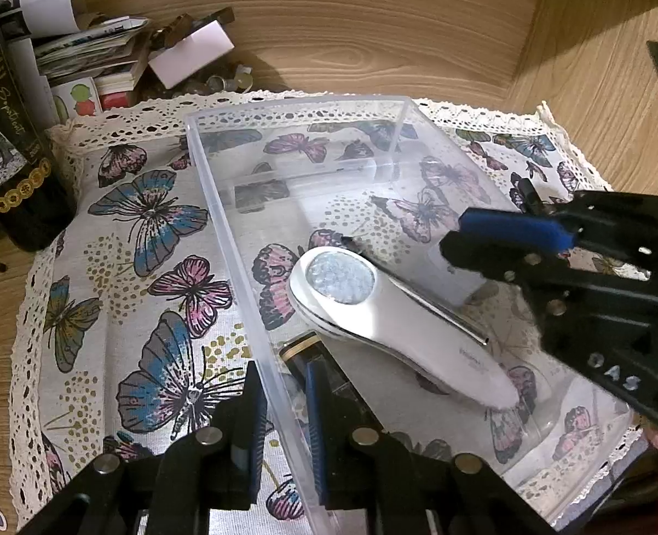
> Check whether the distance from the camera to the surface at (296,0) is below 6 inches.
no
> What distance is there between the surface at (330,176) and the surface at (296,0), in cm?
21.8
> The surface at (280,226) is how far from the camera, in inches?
9.0
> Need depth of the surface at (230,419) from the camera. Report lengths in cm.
8.0
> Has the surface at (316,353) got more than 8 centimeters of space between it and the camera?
yes
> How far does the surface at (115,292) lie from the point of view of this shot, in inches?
7.0
